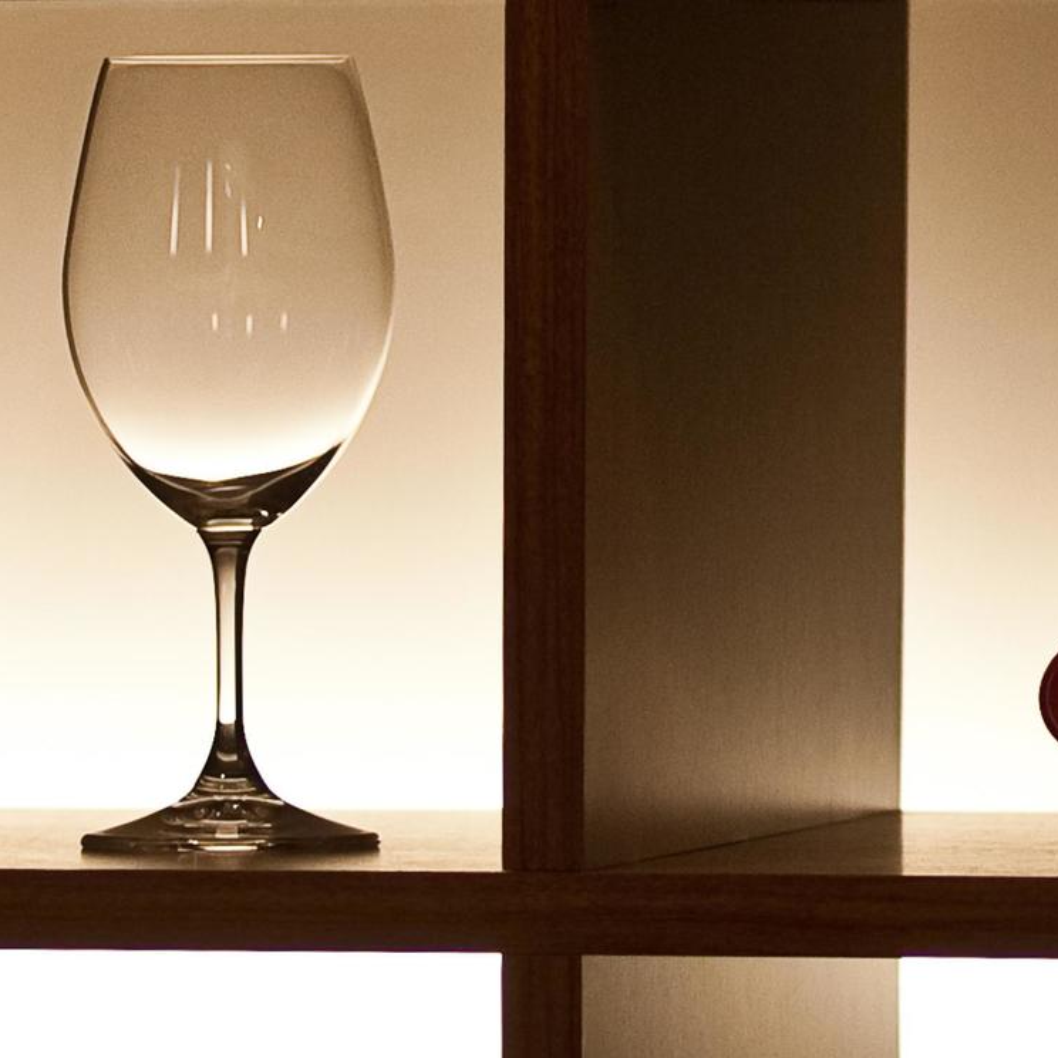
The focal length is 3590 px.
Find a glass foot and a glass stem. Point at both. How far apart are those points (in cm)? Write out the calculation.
Glass foot: at (231, 829), depth ≈ 83.4 cm
Glass stem: at (231, 664), depth ≈ 85.8 cm
Offset in the image plane ≈ 3.9 cm
Depth offset = 85.8 - 83.4 = 2.4 cm
Distance = sqrt(offset in the image plane^2 + depth offset^2) = sqrt(3.9^2 + 2.4^2) = 4.6 cm
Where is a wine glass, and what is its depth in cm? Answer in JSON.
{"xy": [228, 339], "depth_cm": 82.8}
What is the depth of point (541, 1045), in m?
0.78
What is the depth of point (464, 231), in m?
1.03
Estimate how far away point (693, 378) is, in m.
0.86
